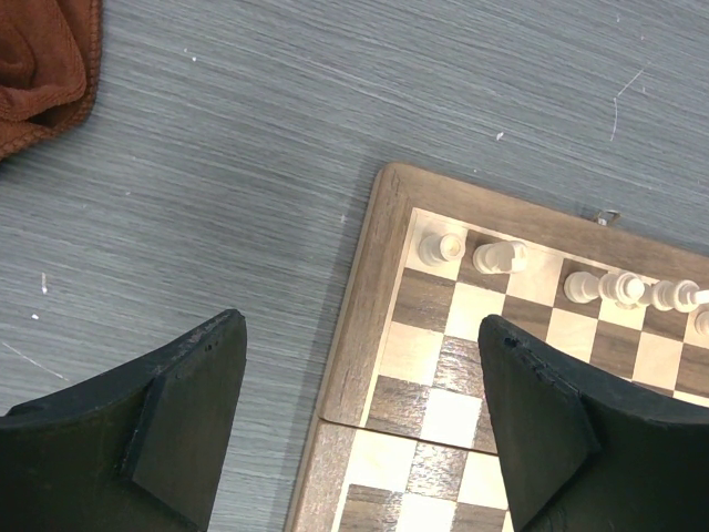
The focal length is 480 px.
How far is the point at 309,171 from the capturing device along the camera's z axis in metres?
0.277

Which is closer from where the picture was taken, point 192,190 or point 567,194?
point 192,190

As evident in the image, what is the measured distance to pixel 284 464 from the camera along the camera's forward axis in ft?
0.886

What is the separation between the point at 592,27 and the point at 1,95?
337 millimetres

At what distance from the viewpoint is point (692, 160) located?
31.9cm

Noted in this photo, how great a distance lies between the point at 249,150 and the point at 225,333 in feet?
0.549

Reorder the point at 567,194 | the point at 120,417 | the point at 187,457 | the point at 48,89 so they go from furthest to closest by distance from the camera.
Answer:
the point at 567,194
the point at 48,89
the point at 187,457
the point at 120,417

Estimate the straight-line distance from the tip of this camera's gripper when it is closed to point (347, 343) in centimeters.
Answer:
10.5

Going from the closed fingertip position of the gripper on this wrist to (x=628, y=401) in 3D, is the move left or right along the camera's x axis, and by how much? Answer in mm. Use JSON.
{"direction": "right", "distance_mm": 42}

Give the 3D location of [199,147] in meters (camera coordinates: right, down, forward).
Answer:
(-0.085, -0.065, 0.268)

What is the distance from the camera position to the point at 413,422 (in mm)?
256

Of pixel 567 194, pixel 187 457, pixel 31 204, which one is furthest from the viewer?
pixel 567 194

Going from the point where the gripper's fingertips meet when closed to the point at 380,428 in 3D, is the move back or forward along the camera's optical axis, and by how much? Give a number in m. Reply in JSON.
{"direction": "forward", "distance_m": 0.104}

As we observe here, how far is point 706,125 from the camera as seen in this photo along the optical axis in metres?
0.322

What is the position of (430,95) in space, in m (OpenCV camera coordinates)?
(0.046, -0.104, 0.290)

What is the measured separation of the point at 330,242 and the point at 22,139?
0.517ft

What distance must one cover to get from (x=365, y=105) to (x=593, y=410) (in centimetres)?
24.3

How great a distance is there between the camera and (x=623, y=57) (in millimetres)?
313

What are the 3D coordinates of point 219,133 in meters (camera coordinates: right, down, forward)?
(-0.075, -0.074, 0.270)

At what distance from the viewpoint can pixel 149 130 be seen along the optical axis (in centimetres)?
26.4

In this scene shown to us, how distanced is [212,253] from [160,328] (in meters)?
0.049

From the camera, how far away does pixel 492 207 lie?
268mm

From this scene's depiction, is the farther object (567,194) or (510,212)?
(567,194)

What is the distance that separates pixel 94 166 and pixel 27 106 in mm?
42

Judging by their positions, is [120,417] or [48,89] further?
[48,89]

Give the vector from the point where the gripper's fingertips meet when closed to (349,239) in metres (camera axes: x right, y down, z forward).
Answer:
(-0.005, -0.034, 0.131)

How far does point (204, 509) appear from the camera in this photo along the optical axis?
114 millimetres
